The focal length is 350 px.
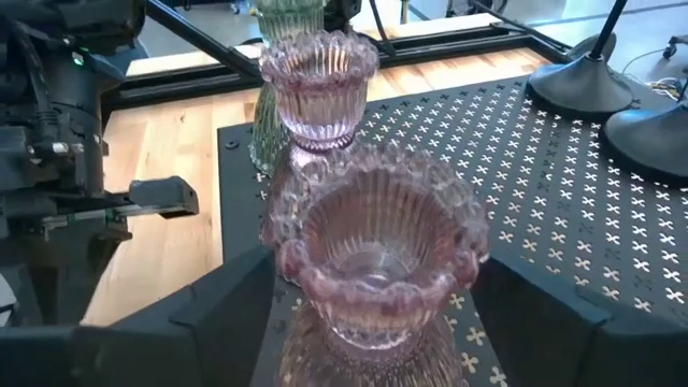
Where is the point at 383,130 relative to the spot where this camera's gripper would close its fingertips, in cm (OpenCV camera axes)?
(1.8, -6.3, 12.8)

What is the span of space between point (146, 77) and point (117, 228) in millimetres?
412

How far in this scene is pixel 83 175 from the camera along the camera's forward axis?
0.759 ft

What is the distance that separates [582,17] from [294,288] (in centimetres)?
391.0

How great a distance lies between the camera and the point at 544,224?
0.587 feet

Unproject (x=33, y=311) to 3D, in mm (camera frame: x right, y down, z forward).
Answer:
(-197, 74, 221)

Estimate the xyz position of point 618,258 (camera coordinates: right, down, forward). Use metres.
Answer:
(0.131, 0.030, 0.164)

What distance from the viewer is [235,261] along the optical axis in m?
0.088

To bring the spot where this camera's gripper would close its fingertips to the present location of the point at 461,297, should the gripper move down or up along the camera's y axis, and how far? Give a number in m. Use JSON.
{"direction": "down", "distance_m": 0.026}

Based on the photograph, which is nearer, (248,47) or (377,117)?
(377,117)

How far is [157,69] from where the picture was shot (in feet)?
1.996

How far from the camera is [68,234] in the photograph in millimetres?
225

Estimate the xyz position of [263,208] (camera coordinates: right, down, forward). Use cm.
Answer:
(-4.2, 0.7, 19.1)

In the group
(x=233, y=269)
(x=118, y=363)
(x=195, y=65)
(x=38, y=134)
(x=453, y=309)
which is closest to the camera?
(x=118, y=363)

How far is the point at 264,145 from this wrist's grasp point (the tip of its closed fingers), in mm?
121

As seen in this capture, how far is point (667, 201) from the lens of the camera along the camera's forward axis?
7.38 inches

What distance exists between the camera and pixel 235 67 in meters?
0.534

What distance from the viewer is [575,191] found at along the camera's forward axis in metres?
0.195

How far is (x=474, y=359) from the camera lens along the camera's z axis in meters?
0.133

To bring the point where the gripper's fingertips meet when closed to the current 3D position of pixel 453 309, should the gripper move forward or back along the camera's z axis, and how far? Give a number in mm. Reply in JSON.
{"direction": "forward", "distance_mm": 38}

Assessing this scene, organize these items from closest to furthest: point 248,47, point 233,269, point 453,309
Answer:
point 233,269, point 453,309, point 248,47

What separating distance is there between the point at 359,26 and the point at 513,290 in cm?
74.6

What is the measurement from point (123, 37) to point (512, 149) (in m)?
0.290

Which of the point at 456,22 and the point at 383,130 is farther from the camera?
the point at 456,22

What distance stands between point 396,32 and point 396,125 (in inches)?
21.39

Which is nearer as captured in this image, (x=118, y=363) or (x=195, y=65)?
(x=118, y=363)
